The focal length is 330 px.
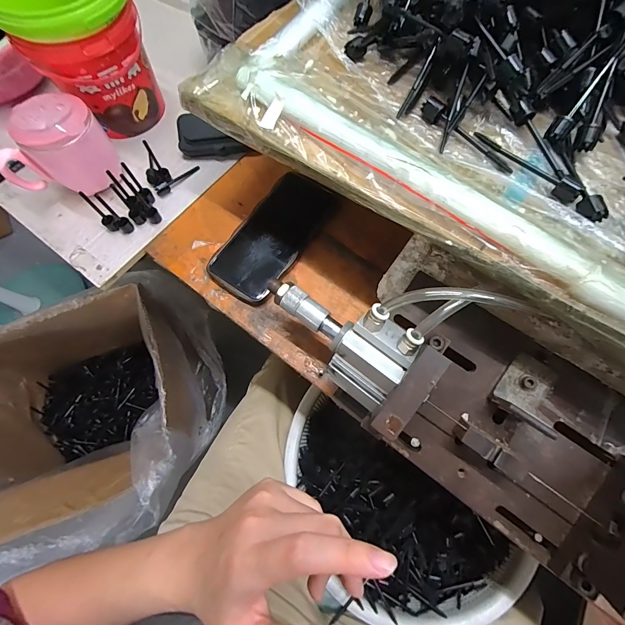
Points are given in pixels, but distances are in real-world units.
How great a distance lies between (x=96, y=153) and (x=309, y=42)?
27.5 cm

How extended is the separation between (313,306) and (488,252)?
0.141 meters

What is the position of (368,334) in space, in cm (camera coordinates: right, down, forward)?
(4.4, 1.6, 25.7)

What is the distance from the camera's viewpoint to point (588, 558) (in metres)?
0.242

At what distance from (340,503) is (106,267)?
0.419 metres

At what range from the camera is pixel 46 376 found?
37.80 inches

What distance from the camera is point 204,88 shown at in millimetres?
278

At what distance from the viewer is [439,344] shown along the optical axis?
27.6cm

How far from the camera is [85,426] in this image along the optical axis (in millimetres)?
922

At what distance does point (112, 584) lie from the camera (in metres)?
0.248

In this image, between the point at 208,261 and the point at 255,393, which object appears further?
the point at 255,393

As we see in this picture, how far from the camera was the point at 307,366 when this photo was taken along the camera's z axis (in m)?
0.344

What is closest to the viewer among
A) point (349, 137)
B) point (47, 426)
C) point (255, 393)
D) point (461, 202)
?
point (461, 202)

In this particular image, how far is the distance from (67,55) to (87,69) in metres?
0.019

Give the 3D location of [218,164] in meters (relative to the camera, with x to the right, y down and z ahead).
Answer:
(-0.124, -0.197, 0.432)

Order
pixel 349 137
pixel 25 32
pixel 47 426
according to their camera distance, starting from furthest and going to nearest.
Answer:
pixel 47 426 → pixel 25 32 → pixel 349 137

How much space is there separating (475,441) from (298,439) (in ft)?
0.949

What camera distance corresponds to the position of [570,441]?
272mm

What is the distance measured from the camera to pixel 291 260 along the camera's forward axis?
0.368 meters

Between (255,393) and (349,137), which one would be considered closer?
(349,137)

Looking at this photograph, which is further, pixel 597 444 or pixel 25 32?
pixel 25 32

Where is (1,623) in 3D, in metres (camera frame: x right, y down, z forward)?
(-0.205, 0.205, 0.238)

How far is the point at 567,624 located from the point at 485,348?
0.846 meters
